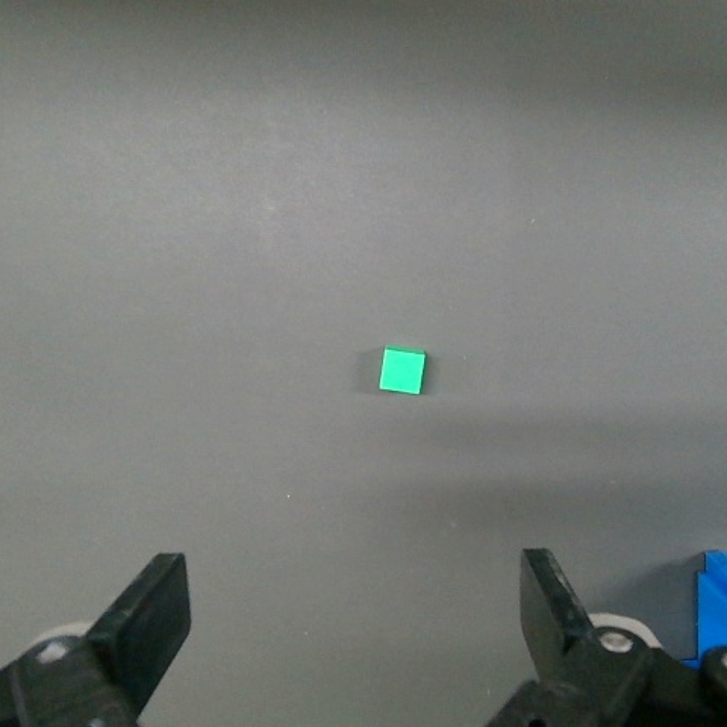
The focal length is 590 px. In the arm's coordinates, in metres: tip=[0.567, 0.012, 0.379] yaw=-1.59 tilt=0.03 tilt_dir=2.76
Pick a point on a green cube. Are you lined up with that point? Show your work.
Green cube: pixel (405, 364)
Where the gripper would land: (388, 390)
Error right in the picture ≈ 0.016 m
Error up in the picture ≈ 0.023 m
Picture right, in the arm's axes = (cos(yaw), sin(yaw)) = (cos(-1.59), sin(-1.59)) = (-0.019, -1.000)
Picture up, in the arm's axes = (-sin(yaw), cos(yaw)) = (1.000, -0.019)
Move = error right · picture right + error up · picture up = 0.016 · (-0.019, -1.000) + 0.023 · (1.000, -0.019) = (0.023, -0.016) m
New position = tip + move = (0.567, 0.012) + (0.023, -0.016) = (0.590, -0.004) m
Distance to move = √(0.023² + (-0.016)²) = 0.028 m
Lined up (within 0.02 m)? 0.028 ≥ 0.02, so no
